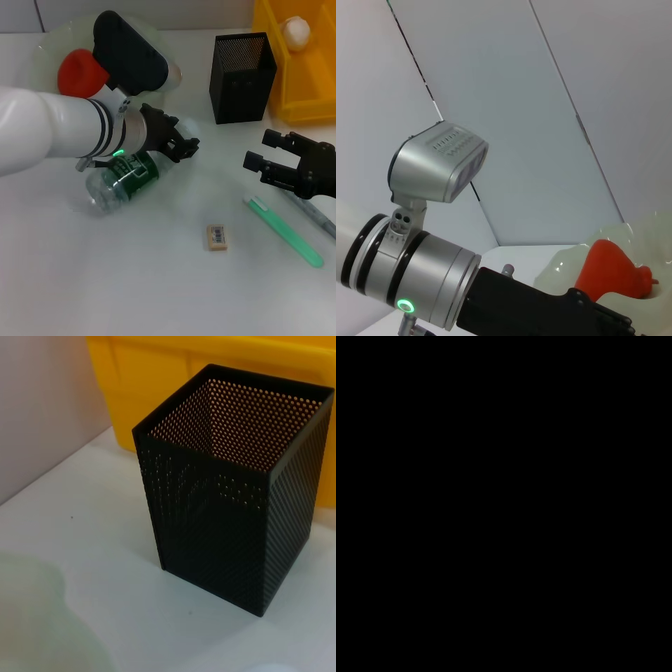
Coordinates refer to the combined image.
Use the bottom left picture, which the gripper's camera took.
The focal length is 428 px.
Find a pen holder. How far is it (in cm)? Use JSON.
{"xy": [237, 506], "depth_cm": 20.3}
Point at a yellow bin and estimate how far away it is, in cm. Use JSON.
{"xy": [160, 377], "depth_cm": 30.0}
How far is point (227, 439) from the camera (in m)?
0.278
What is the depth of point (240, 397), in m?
0.252
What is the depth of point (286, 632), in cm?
24.9
